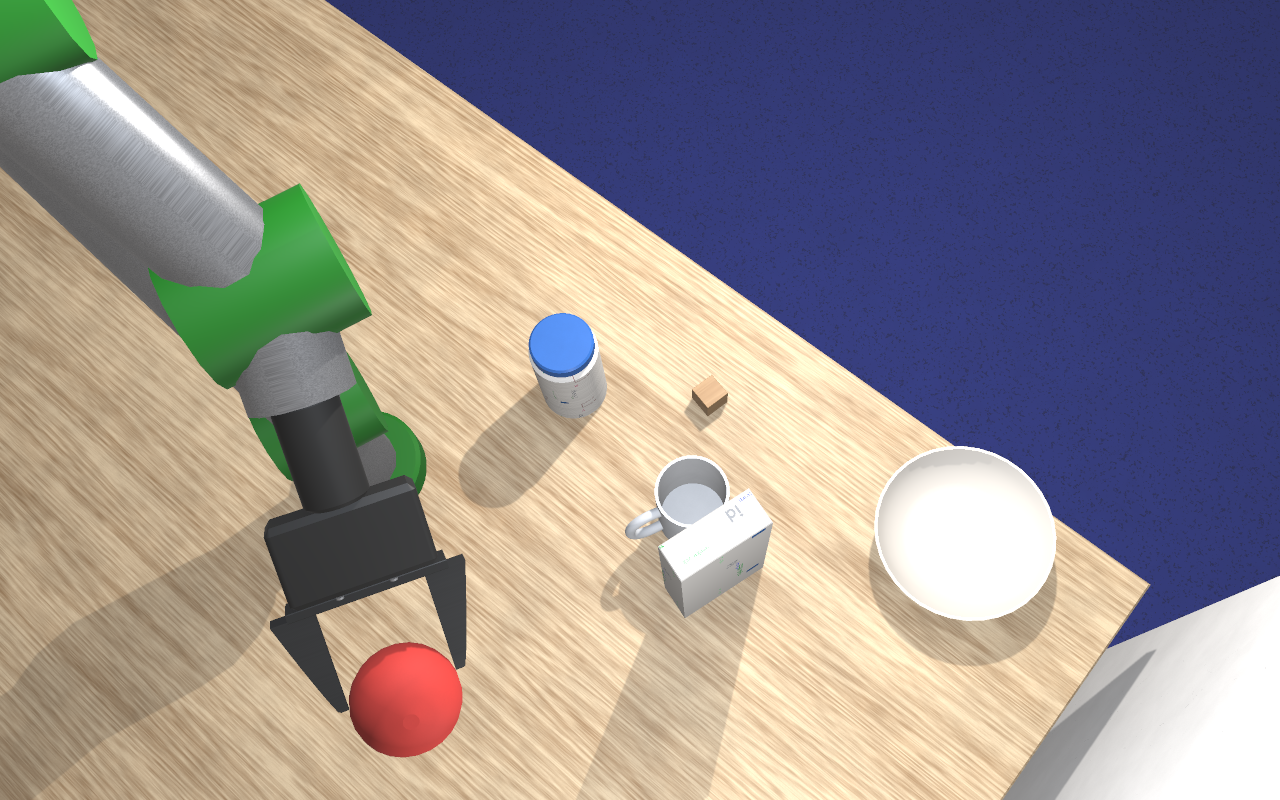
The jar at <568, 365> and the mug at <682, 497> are 19 cm apart.
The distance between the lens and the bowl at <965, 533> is 111 cm.
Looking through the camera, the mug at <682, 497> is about 114 cm away.
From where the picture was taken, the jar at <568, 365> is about 106 cm away.
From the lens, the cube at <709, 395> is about 115 cm away.
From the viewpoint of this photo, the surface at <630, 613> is 111 cm away.
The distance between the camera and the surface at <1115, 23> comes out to 225 cm.
